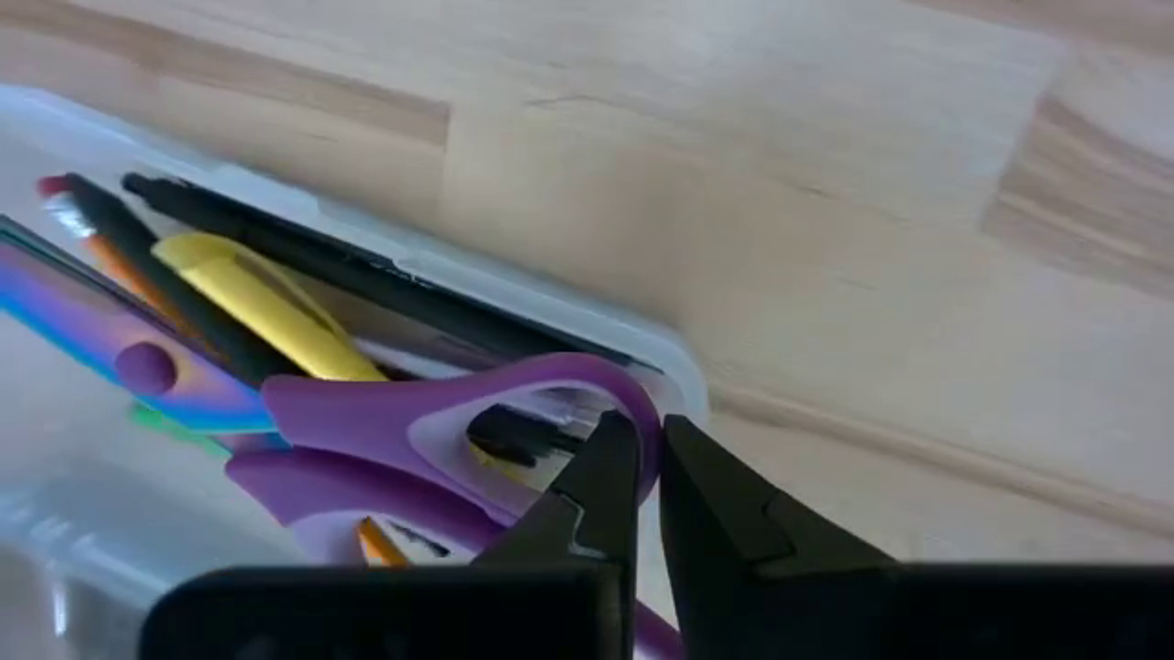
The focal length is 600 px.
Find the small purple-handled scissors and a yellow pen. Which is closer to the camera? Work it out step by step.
Small purple-handled scissors: pixel (380, 461), depth ~ 10.1 cm
Yellow pen: pixel (233, 275), depth ~ 14.4 cm
Depths: 10.1 < 14.4
Closer: small purple-handled scissors
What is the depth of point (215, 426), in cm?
11.6
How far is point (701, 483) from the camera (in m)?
0.076
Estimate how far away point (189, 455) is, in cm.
19.4
